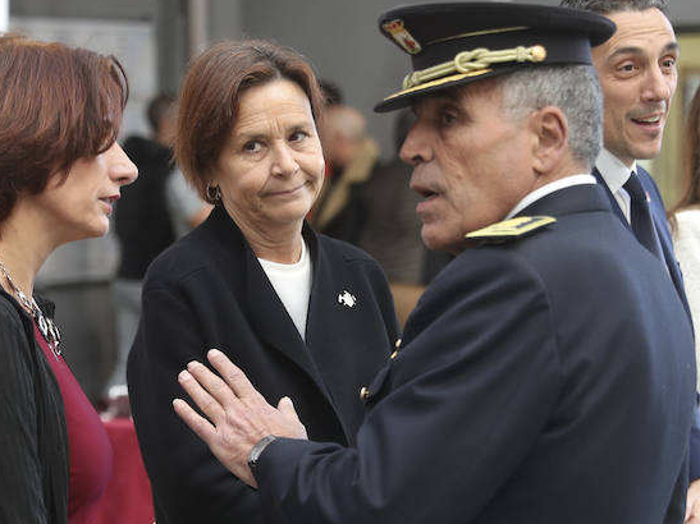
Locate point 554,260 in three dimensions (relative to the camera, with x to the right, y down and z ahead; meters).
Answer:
(0.23, 0.00, 2.08)

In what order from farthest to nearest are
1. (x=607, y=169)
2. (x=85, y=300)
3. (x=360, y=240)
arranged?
(x=85, y=300) > (x=360, y=240) > (x=607, y=169)

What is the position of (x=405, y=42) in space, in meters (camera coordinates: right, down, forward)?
(0.07, -0.27, 2.34)

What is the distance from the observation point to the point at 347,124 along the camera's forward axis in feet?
31.1

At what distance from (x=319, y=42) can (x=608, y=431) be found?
35.1 ft

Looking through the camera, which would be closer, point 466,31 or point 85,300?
point 466,31

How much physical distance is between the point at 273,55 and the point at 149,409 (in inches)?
22.8

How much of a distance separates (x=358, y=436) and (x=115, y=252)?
31.1 feet

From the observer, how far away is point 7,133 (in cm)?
231

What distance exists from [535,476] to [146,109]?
342 inches

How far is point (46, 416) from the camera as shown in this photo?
221 centimetres

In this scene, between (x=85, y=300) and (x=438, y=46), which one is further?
(x=85, y=300)

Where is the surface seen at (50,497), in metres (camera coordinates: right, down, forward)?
(-0.36, 0.28, 2.22)

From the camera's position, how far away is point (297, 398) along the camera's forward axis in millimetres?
2679

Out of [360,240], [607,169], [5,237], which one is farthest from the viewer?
[360,240]

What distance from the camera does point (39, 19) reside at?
11168mm

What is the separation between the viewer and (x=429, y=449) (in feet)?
6.58

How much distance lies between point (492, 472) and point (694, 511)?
1.12 meters

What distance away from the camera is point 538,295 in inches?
80.8

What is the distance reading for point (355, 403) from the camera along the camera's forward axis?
275cm

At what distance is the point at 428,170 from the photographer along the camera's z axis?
225 cm

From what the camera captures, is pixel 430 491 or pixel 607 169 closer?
pixel 430 491

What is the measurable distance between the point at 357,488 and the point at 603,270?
0.37 meters
